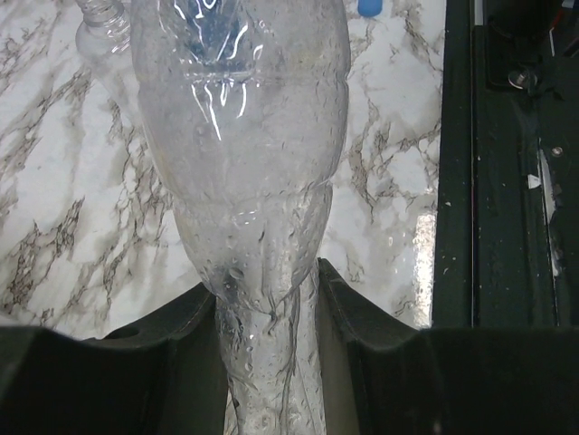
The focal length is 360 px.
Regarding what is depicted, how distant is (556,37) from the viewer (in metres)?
0.418

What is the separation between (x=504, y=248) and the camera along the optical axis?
32.7 cm

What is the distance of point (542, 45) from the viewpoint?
1.355 feet

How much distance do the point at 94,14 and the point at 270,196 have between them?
291mm

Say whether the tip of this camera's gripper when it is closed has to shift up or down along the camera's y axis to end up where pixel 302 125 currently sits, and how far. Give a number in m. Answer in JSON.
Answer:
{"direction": "up", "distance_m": 0.039}

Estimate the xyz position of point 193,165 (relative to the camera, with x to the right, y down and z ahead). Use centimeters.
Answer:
(-2.0, -1.1, 7.1)

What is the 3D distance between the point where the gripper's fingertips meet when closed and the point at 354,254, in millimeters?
198

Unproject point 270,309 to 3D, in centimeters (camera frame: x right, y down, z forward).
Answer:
(-0.5, 2.0, 8.1)

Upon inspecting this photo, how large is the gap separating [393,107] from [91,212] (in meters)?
0.357

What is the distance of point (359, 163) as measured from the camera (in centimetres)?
37.8

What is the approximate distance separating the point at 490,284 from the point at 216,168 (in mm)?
319

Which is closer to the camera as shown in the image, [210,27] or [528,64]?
[210,27]

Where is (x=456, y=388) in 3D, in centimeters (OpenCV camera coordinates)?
(1.4, 1.5, 3.1)

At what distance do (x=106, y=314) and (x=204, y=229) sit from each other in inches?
12.34

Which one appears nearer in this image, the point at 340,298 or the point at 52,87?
the point at 340,298

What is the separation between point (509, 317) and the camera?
30.2 cm

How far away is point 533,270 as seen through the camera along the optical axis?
31.4 centimetres

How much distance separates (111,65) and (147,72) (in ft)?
0.903

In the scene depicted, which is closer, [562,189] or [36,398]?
[36,398]

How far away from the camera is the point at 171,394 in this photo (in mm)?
65

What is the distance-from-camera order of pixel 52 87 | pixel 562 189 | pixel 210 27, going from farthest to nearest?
pixel 52 87 > pixel 562 189 > pixel 210 27

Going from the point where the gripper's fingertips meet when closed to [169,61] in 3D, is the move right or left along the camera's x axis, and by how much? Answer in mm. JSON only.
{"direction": "left", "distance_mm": 17}

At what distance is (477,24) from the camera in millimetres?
453

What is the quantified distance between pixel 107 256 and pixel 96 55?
0.617 feet

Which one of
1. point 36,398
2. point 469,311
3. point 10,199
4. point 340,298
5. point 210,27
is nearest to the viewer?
point 36,398

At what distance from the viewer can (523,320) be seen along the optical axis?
0.981ft

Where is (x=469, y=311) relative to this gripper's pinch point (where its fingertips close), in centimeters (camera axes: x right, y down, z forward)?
(16.3, 6.0, 16.1)
